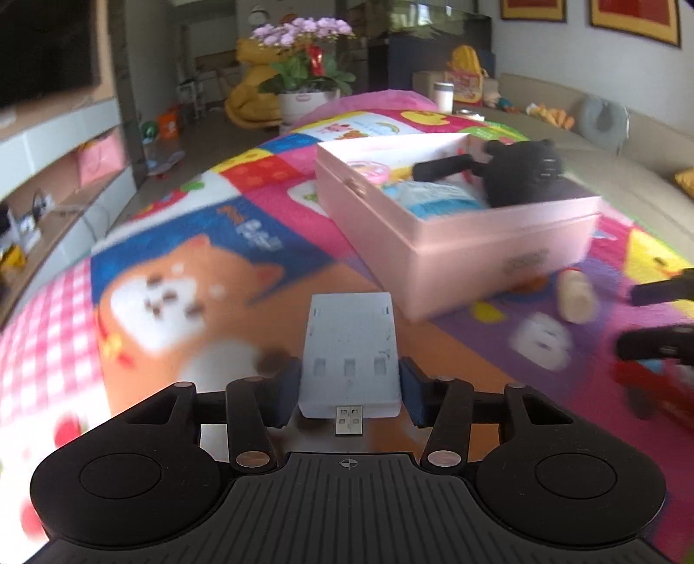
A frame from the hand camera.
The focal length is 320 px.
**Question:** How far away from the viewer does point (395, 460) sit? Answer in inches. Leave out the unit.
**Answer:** 2.4

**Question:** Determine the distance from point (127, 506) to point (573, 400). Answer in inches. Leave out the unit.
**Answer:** 7.9

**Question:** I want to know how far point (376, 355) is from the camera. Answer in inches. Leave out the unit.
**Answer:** 5.3

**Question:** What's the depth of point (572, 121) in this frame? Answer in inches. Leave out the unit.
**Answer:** 51.4

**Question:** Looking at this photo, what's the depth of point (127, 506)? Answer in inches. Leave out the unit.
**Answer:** 1.5

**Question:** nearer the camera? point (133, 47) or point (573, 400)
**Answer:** point (573, 400)

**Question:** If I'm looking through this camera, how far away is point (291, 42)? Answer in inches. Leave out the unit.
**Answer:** 36.7

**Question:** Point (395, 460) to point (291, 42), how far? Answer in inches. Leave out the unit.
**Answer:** 51.0

